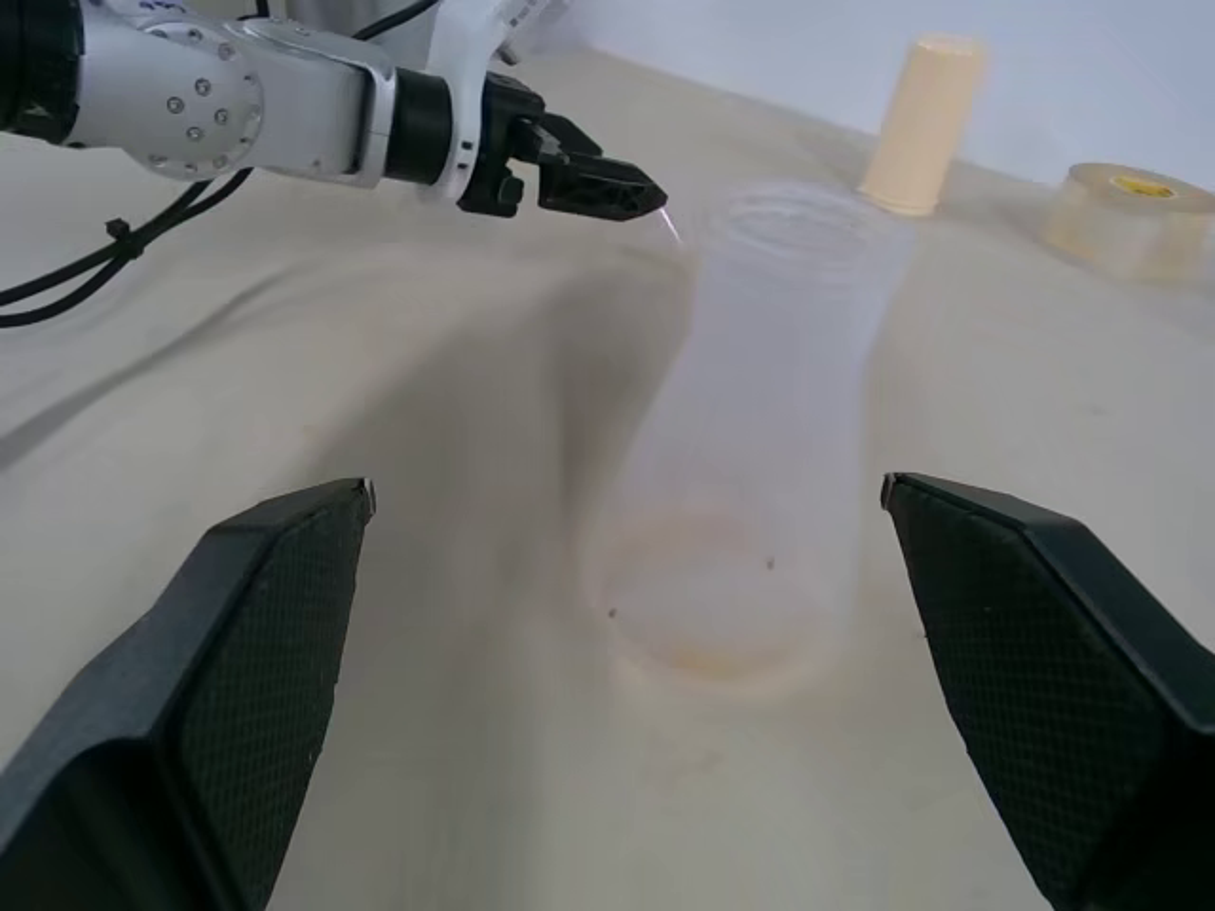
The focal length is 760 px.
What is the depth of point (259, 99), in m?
0.29
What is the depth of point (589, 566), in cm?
24.9
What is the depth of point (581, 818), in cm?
18.4
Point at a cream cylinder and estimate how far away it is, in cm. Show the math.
Pixel: (942, 71)
Edge pixels: (888, 109), (961, 136)
Apparent size = sqrt((961 - 888)**2 + (136 - 109)**2) = 78 px
True size ~ 5.6 cm
Distance from the camera = focal length * true size / apparent size = 760 * 5.6 / 78 = 54.6 cm
